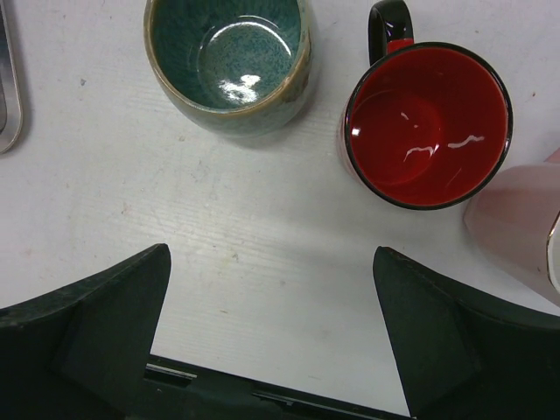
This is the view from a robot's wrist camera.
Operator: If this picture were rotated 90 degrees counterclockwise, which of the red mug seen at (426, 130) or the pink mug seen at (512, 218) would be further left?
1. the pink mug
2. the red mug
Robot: 2
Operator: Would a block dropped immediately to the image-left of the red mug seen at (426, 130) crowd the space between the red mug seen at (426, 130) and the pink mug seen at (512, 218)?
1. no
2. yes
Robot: 1
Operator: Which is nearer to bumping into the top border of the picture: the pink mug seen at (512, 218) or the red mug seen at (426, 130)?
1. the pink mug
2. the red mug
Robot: 2
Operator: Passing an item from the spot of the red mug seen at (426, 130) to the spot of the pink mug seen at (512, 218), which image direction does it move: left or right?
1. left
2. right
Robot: 2
